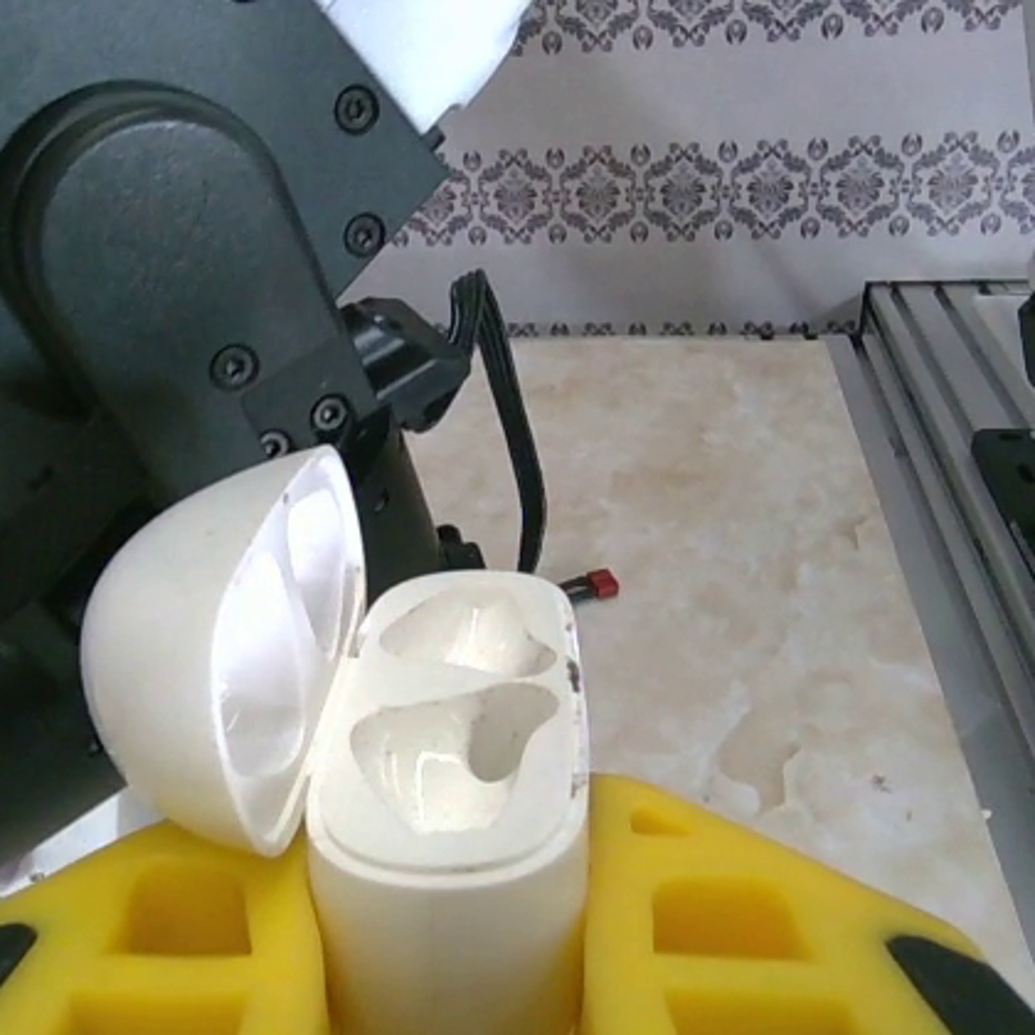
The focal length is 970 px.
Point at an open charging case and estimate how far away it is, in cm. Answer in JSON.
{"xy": [447, 851], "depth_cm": 6.2}
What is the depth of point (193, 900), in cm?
7.0
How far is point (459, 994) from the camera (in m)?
0.064
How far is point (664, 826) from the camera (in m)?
0.077
